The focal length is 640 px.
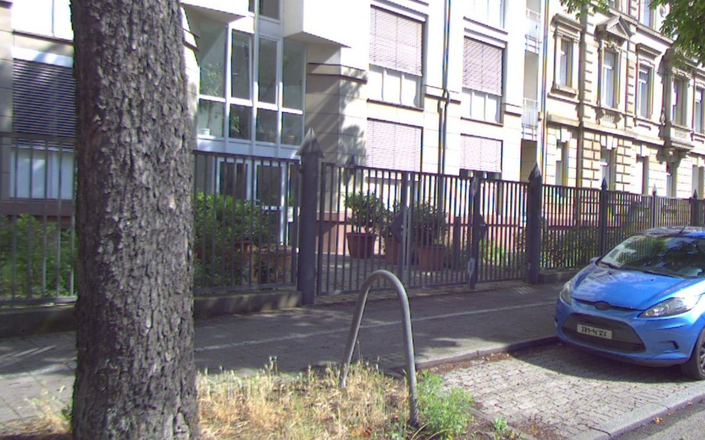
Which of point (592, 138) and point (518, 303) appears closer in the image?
point (518, 303)

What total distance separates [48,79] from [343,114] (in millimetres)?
6823

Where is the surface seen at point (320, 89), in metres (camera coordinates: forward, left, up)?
(16.60, 0.79, 3.22)

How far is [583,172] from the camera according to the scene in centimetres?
2369

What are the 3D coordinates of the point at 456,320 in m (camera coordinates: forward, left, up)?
(8.05, -1.34, -1.23)

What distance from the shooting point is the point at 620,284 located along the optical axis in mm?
6464

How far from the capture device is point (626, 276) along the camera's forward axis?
6.64 meters

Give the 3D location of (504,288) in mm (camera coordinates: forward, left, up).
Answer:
(11279, -2737, -1193)

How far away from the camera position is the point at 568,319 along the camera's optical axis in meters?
6.68

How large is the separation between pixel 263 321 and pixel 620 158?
21.5 meters

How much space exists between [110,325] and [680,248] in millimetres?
7079

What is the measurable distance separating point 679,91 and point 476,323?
87.1ft

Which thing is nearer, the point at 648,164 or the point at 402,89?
the point at 402,89

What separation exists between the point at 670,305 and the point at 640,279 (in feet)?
1.49

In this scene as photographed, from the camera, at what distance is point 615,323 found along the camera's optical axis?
6213 millimetres

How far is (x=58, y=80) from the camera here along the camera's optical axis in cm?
1553

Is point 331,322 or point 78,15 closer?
point 78,15

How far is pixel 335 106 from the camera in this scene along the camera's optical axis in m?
16.6

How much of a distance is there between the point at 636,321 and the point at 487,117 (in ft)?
50.0

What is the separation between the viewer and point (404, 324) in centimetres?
767

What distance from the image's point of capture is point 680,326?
235 inches

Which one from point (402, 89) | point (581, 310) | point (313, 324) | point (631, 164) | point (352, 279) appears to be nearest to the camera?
point (581, 310)

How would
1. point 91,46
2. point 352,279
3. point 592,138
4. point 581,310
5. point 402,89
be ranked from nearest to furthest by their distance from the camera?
point 91,46, point 581,310, point 352,279, point 402,89, point 592,138
